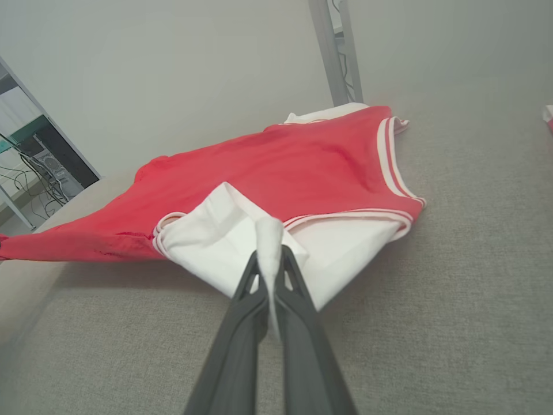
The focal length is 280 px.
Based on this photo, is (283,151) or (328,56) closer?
(283,151)

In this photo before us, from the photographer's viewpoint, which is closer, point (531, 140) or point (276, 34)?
point (531, 140)

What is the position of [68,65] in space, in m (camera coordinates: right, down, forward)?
(-0.596, -0.408, 0.815)

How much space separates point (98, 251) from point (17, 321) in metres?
0.190

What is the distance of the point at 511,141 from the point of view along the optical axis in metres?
0.240

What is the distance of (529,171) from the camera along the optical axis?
0.686 feet

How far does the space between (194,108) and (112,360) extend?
709 mm

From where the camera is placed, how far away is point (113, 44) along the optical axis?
747 millimetres

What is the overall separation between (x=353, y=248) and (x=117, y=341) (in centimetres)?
22.2

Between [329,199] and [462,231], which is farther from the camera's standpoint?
[329,199]

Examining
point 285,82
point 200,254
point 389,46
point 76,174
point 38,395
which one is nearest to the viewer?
point 200,254

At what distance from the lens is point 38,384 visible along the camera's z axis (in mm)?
236

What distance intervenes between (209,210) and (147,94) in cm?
79.9

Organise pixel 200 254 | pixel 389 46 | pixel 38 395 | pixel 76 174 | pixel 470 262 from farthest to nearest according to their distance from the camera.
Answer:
pixel 76 174 > pixel 389 46 > pixel 38 395 > pixel 470 262 > pixel 200 254

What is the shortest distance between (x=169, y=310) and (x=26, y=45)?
1013mm

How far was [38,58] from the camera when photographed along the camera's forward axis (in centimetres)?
82.3

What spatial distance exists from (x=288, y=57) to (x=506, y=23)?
1.333 feet

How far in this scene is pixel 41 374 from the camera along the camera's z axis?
0.243 meters

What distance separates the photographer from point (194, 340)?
20.5 centimetres

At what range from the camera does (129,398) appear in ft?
0.631

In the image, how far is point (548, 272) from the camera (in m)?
0.155

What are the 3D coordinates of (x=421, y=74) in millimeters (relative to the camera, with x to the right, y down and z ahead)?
(297, -273, 613)

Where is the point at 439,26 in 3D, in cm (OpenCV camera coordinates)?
(30.3, -33.7, 55.5)
